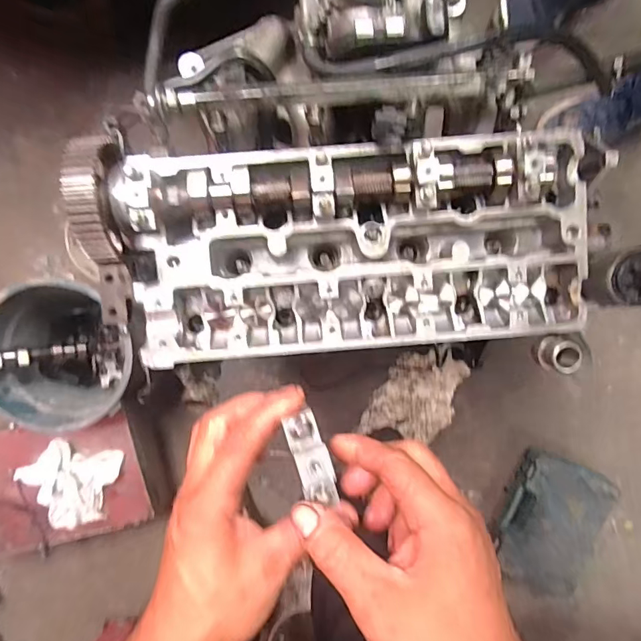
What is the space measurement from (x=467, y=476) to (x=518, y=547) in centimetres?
17.2

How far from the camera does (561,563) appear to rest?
0.992 metres

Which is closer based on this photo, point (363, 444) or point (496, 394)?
point (363, 444)

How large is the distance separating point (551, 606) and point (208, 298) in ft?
3.482

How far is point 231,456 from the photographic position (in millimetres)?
257

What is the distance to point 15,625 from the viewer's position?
1.027 metres

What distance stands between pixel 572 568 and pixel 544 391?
0.382 metres

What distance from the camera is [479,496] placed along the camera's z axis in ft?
3.307

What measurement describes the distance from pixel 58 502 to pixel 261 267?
0.710 m

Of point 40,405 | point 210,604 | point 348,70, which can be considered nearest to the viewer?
point 210,604

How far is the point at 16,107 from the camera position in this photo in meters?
1.011

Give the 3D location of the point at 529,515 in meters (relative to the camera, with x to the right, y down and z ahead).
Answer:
(0.442, 0.414, 0.974)

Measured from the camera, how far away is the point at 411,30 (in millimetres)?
408

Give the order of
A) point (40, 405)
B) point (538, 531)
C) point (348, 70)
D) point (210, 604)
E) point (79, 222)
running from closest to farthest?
1. point (210, 604)
2. point (79, 222)
3. point (348, 70)
4. point (40, 405)
5. point (538, 531)

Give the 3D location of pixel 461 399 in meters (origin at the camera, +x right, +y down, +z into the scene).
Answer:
(0.312, 0.174, 1.016)

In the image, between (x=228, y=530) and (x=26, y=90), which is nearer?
(x=228, y=530)

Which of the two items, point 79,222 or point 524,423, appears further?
point 524,423

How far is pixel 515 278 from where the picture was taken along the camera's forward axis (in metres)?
0.450

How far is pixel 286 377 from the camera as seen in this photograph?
981 mm

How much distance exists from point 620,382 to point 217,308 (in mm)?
941

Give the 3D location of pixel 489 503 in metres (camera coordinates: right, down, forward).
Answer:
(0.372, 0.405, 1.013)

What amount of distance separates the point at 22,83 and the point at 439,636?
1264 mm

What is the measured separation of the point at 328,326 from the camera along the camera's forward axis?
45.6 cm
